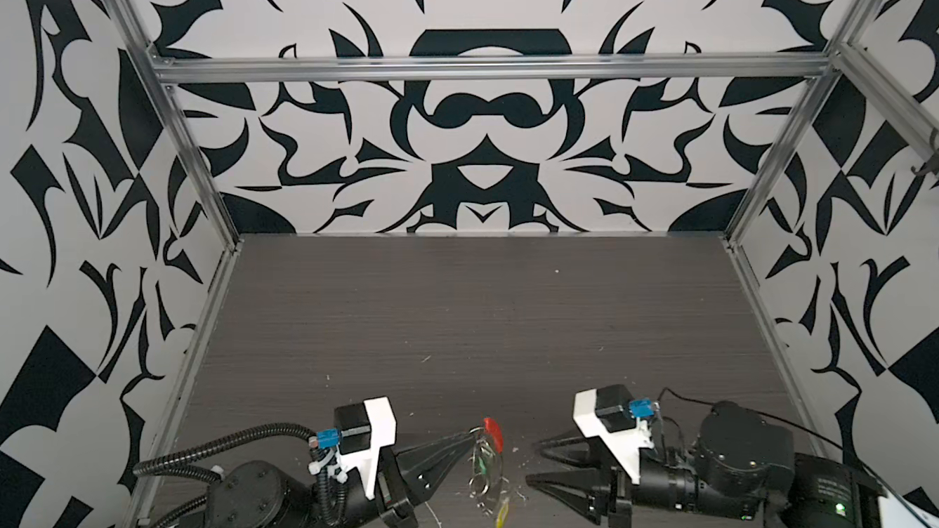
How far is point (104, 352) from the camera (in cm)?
85.4
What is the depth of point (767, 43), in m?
0.938
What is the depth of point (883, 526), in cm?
43.6
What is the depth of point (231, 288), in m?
1.194
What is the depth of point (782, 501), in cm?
42.6
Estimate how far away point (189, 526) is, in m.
0.493
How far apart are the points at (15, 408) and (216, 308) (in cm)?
51.1
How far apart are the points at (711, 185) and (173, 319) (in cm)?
116.6
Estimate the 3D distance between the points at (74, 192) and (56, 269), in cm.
12.1
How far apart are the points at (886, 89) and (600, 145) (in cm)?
46.0
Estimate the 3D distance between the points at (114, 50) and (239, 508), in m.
0.840
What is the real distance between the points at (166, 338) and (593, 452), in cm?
85.9
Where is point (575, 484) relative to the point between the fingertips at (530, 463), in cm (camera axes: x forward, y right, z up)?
-5.4, 3.4, -0.2
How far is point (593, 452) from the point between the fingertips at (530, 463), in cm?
6.4
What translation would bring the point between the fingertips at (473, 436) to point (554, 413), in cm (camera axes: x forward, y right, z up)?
-5.0, 7.1, 3.4
